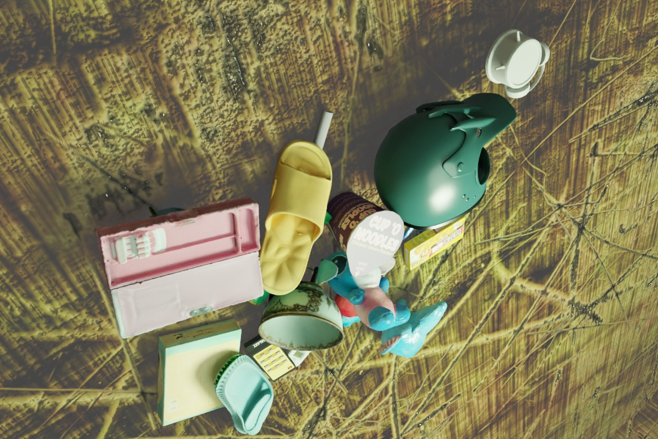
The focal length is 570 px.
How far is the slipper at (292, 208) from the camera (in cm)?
94.8
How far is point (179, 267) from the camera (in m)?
0.849
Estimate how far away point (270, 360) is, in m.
1.145
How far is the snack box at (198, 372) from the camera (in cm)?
107.1
